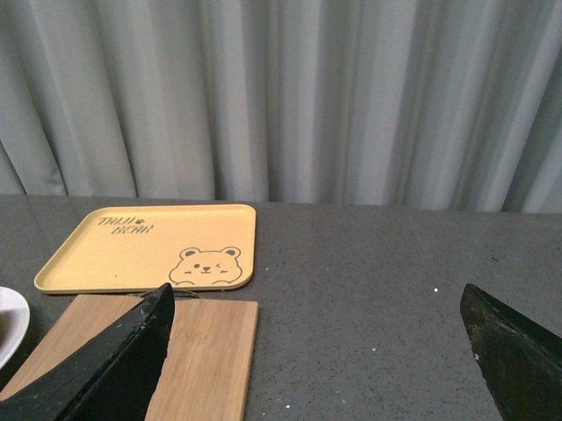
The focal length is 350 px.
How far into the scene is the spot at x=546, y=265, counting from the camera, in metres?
0.538 metres
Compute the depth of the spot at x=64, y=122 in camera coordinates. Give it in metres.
0.661 metres
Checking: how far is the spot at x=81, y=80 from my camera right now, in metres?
0.599 metres
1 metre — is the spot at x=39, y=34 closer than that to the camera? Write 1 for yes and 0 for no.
1
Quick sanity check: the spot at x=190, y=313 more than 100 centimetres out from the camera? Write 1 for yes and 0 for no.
0
